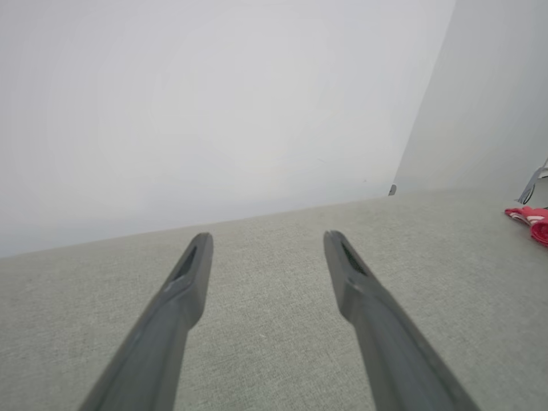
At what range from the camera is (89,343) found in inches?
7.96

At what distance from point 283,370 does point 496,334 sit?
0.608ft

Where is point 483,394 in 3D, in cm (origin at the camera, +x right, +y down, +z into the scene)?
(14.6, 13.2, 19.2)

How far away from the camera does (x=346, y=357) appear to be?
206 mm

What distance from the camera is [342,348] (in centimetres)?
21.1

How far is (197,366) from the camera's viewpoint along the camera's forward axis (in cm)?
19.5

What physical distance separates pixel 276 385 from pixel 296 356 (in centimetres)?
2.5

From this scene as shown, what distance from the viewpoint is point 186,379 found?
0.613 ft

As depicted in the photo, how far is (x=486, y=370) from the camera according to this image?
20.7 cm

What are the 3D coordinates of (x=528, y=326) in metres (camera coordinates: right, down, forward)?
(0.227, 0.108, 0.245)

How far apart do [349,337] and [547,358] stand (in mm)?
165

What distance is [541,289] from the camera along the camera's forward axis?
288 millimetres

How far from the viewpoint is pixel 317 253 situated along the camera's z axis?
30.5 centimetres

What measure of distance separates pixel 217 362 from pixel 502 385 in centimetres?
20.6

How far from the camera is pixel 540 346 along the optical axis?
0.749 ft

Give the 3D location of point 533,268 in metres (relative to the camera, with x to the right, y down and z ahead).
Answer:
(0.298, 0.073, 0.316)
